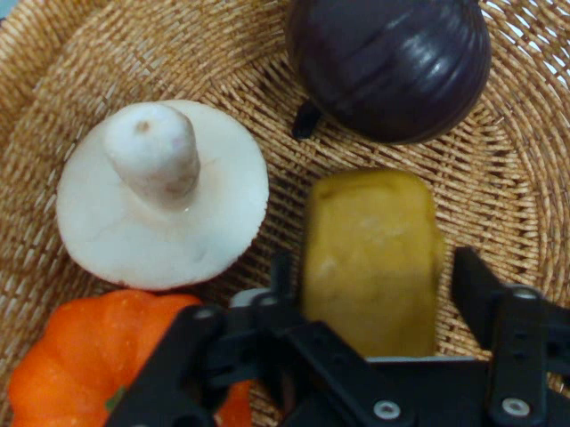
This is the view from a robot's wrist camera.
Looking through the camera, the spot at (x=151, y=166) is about 15.7 centimeters away.
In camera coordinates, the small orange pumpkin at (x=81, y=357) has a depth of 17.6 centimeters.
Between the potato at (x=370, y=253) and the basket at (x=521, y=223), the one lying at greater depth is the basket.
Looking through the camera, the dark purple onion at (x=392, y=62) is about 17.8 centimeters away.
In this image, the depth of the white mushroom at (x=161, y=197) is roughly 18.0 centimeters.
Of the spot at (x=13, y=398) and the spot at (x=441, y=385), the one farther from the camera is the spot at (x=13, y=398).
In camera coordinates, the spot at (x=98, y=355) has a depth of 17.6 centimeters.
